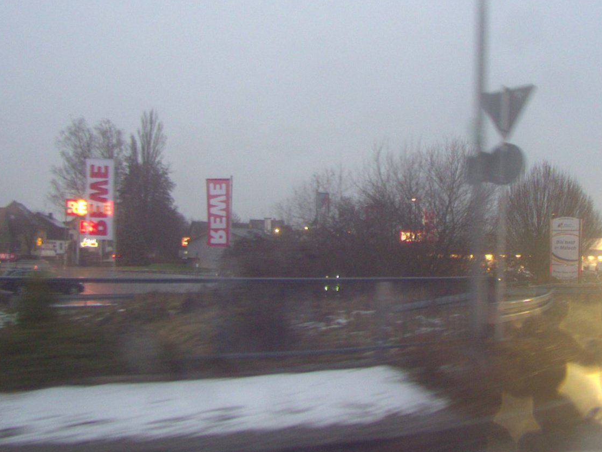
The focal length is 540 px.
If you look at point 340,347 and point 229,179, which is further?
point 229,179

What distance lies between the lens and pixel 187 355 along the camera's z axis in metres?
14.1

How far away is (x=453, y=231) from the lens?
813 inches

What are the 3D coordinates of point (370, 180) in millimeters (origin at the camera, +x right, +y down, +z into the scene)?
(2851, -1767, 21874)

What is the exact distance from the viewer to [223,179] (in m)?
32.8

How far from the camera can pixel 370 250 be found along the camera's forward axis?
70.4 feet

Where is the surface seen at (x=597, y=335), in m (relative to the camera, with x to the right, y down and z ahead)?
(4.50, 1.60, 7.91)

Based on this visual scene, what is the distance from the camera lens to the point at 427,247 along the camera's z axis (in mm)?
19327

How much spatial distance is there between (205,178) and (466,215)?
16.9 m

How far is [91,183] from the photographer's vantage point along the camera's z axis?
28237mm

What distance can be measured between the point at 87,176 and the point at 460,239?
19025 millimetres

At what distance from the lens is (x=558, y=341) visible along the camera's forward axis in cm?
597

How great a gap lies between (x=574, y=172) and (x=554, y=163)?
173cm

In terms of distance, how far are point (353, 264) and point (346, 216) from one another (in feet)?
11.8

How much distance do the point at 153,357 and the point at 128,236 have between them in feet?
204

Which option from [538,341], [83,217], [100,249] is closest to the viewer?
[538,341]

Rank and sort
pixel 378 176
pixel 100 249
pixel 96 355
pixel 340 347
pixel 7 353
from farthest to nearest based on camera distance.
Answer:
pixel 100 249 → pixel 378 176 → pixel 96 355 → pixel 340 347 → pixel 7 353

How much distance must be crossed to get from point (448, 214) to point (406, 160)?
3250 millimetres

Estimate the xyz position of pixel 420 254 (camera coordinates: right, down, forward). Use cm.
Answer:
(451, 102, 2008)

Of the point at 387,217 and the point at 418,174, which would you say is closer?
the point at 418,174

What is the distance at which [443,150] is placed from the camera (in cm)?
2821

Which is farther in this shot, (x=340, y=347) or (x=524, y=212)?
(x=524, y=212)

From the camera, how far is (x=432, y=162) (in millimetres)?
19442
